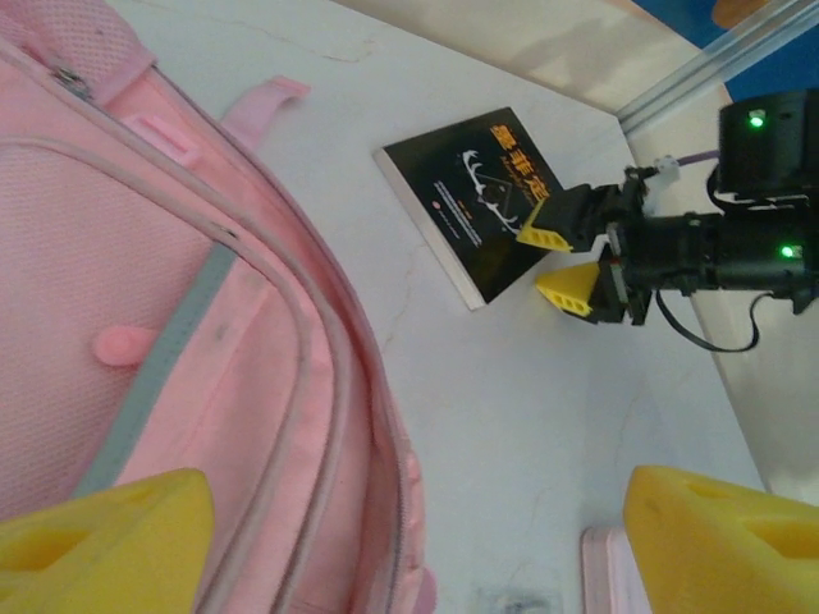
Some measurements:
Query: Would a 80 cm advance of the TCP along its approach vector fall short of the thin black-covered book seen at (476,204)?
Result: no
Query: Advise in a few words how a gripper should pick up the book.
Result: Grip it firmly across its spine.
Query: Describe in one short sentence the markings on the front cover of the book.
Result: It has orange-yellow characters and a white antler-like design on a black background.
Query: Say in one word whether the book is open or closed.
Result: Closed
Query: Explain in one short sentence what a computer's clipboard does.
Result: It temporarily holds copied or cut data so that it can be pasted elsewhere.
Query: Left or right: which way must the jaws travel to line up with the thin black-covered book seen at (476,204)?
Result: right
